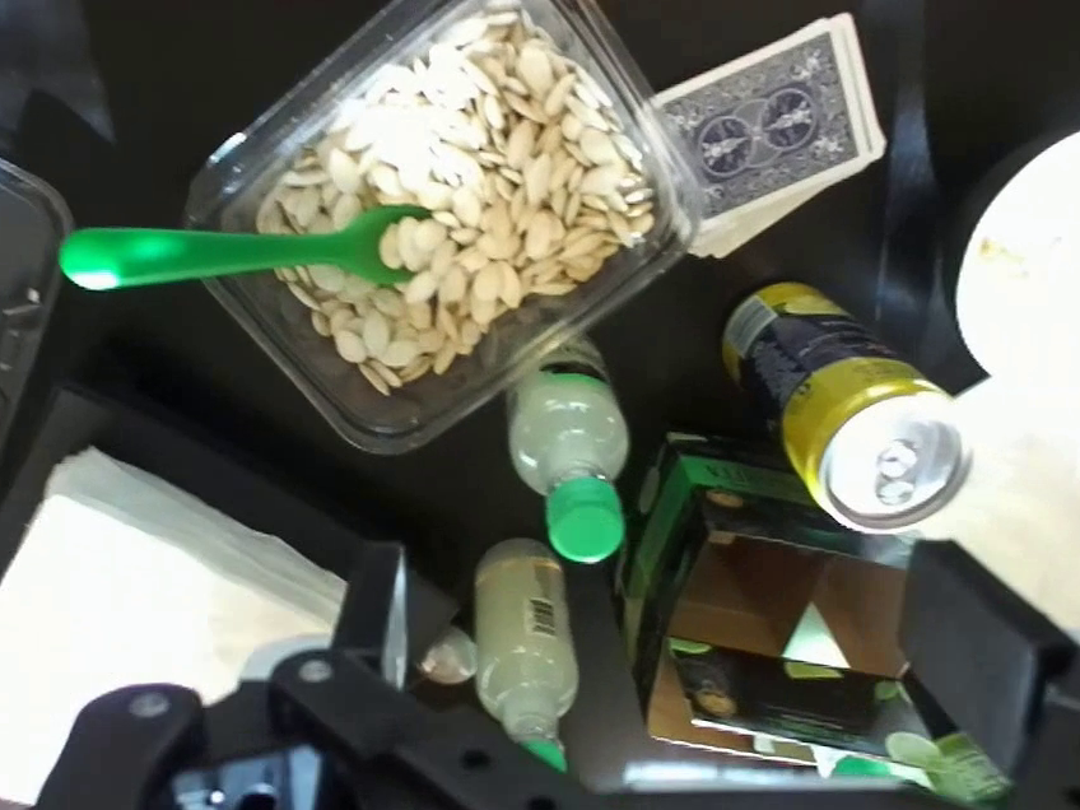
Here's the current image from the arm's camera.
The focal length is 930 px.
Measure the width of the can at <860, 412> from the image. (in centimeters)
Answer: 5.1 cm wide.
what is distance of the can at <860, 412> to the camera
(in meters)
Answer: Depth: 0.323 m.
